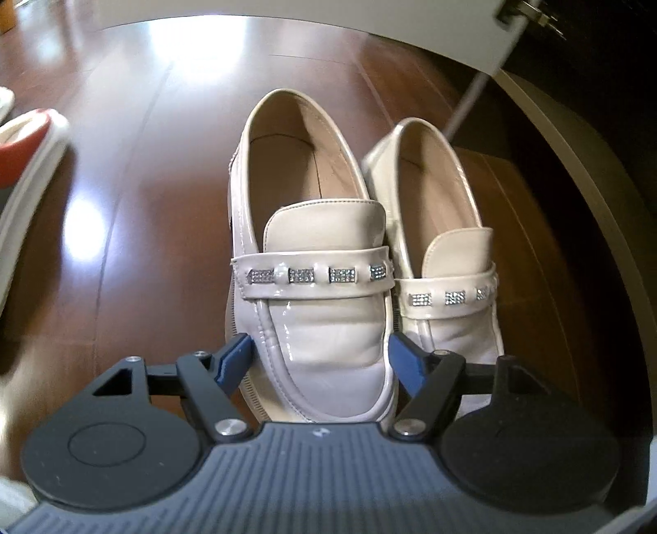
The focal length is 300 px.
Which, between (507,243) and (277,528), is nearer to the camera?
(277,528)

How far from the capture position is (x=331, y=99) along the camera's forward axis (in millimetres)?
338

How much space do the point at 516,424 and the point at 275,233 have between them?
0.355 ft

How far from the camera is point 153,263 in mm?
187

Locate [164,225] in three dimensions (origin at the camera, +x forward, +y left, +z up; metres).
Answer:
(0.204, 0.114, 0.033)

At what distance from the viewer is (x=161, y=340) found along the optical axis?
0.539 feet

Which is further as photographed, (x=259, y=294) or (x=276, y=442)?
(x=259, y=294)

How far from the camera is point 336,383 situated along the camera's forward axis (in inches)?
4.58

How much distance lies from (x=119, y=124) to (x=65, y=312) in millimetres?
217

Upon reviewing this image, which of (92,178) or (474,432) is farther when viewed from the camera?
(92,178)

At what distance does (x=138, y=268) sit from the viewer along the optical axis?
18.3cm

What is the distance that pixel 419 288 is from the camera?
0.13m

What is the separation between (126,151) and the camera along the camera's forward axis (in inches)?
9.15

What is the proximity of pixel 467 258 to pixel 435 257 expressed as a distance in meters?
0.02

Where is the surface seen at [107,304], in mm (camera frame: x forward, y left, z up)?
(165, 140, -23)

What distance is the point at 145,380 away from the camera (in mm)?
71

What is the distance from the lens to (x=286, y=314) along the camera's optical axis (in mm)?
116

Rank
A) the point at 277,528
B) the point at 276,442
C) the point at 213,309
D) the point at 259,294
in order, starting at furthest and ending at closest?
1. the point at 213,309
2. the point at 259,294
3. the point at 276,442
4. the point at 277,528

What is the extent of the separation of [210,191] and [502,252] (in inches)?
11.12

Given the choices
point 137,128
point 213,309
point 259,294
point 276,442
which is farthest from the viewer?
point 137,128

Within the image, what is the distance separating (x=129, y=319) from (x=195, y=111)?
0.23 metres

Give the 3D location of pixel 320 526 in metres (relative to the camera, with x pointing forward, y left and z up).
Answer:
(0.035, 0.000, -0.040)

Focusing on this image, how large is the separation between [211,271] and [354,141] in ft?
0.68
